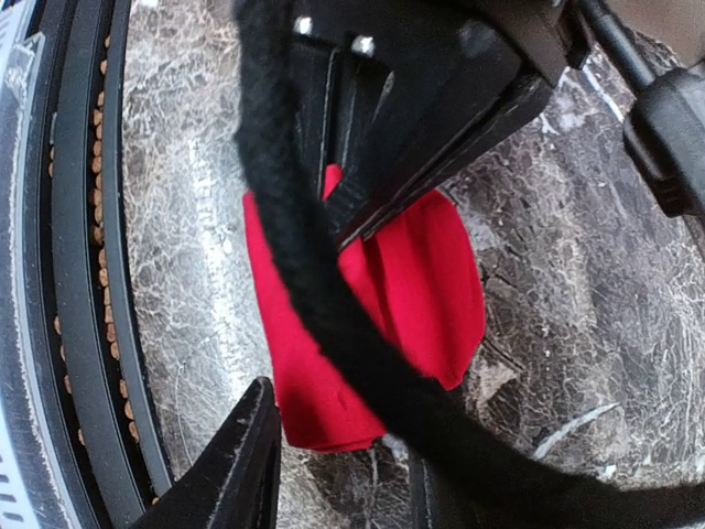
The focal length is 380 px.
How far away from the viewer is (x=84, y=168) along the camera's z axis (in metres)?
0.136

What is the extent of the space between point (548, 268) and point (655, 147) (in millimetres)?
92

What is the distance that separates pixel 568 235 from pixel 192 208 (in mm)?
148

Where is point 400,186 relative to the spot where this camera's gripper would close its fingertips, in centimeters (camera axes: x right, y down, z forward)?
(1.2, -4.8, 0.4)

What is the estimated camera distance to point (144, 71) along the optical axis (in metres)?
0.142

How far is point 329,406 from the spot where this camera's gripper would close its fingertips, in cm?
1.9

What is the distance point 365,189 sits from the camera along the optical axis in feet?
0.279

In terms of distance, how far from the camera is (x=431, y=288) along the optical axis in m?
0.118

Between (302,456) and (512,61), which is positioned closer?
(512,61)

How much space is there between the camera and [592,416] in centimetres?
12.3

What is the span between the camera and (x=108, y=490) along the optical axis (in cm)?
11.8

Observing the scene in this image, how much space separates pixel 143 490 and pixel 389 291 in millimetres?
127

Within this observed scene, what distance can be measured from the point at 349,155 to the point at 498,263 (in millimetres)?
68

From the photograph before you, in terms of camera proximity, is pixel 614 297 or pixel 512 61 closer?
pixel 512 61

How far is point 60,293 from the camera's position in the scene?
12.8cm

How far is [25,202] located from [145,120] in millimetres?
72

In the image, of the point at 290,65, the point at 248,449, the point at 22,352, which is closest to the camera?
the point at 248,449

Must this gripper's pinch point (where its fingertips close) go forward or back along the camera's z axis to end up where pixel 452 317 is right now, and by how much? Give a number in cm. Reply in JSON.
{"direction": "forward", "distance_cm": 3.9}

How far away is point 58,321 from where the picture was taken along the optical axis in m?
0.127

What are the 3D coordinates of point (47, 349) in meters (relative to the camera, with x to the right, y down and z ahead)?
(-0.126, 0.036, 0.126)

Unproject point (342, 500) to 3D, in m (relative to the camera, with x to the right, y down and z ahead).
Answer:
(0.000, 0.086, 0.120)

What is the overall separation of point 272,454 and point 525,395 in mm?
99

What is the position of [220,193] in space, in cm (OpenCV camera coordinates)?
(-4.5, -2.7, 13.4)

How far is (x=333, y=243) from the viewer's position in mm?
101

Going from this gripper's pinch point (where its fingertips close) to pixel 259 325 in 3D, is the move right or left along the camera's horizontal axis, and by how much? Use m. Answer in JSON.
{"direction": "left", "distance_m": 0.030}

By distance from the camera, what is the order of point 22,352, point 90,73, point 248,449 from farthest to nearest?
point 90,73
point 22,352
point 248,449

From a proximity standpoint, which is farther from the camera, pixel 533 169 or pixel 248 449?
pixel 533 169
